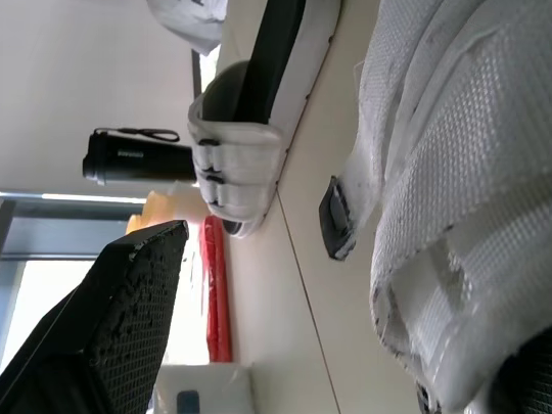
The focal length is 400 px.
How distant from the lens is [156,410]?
34.2cm

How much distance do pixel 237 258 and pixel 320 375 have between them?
232 millimetres

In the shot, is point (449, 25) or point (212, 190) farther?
point (212, 190)

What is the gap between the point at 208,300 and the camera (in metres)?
0.50

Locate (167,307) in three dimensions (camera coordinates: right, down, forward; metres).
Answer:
(-0.023, 0.021, 0.087)

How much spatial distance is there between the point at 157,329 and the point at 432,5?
8.0cm

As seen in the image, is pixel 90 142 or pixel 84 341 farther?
pixel 90 142

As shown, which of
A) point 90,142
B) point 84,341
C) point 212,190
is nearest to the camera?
point 84,341

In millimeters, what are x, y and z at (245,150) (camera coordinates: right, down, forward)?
(-23, -44, 316)

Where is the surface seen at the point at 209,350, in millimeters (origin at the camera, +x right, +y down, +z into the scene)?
(-76, 164, 462)

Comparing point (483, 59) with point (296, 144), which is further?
point (296, 144)

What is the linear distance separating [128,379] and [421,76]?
0.243 feet

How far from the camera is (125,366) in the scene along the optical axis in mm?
67

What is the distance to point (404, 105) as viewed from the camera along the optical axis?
0.08m

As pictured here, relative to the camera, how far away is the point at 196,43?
1.05 meters

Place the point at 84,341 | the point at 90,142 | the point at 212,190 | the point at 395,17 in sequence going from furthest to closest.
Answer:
1. the point at 90,142
2. the point at 212,190
3. the point at 395,17
4. the point at 84,341

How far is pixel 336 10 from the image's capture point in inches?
9.82

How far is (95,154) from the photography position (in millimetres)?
633

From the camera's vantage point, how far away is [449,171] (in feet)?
0.20

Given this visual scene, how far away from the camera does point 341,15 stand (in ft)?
0.83

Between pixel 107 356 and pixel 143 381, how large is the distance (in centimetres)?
1.4

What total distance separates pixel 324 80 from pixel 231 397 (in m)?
0.29

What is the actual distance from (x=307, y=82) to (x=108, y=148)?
458mm
